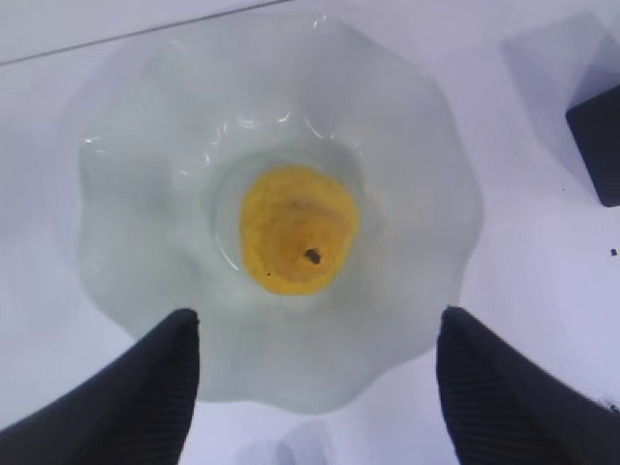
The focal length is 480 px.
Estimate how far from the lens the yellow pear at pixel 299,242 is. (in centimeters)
About 29.4 centimeters.
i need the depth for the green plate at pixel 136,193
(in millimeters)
Around 284 millimeters.
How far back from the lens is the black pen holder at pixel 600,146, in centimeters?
Close to 30.4 centimeters.
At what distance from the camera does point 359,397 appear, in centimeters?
The camera is 29.6 centimeters from point 359,397.
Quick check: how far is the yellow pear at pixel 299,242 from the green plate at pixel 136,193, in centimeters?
That's roughly 10.2 centimeters.
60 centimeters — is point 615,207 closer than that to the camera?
yes
